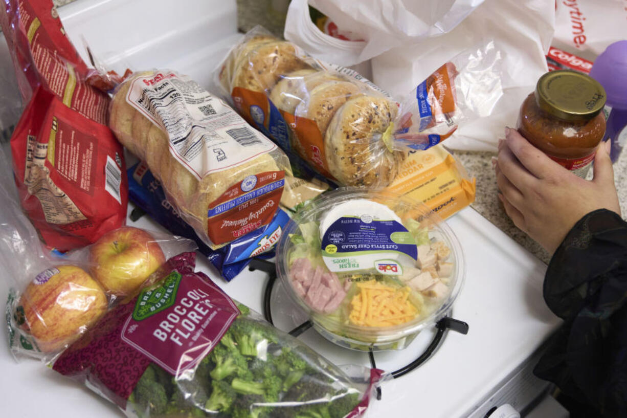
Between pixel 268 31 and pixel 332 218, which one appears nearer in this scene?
pixel 332 218

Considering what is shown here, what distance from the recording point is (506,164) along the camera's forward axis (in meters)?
0.80

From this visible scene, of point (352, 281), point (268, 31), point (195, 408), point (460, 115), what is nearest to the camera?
point (195, 408)

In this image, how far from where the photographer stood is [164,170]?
29.1 inches

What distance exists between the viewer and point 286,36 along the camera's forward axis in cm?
99

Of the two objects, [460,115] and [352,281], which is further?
[460,115]

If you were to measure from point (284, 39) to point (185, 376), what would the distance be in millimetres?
767

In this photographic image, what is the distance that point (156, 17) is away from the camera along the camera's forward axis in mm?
979

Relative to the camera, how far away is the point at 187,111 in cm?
76

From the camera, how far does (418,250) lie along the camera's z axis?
72 cm

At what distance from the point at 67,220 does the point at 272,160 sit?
0.31 meters

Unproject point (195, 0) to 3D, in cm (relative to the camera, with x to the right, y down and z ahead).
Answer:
(-24, -41, 101)

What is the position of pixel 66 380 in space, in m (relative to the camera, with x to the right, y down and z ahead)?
(-0.32, 0.22, 0.66)

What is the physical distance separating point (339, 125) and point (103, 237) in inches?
15.4

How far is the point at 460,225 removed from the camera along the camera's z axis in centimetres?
86

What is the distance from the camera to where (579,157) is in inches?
28.6

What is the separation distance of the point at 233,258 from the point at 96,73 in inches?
15.0

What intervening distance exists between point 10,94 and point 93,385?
50 centimetres

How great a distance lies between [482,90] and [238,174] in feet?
1.55

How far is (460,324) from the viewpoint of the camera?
69 centimetres

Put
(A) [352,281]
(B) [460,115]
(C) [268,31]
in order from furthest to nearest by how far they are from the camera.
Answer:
(C) [268,31] → (B) [460,115] → (A) [352,281]

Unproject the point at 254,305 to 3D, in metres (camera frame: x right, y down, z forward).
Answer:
(-0.09, 0.14, 0.75)

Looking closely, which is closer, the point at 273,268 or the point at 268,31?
the point at 273,268
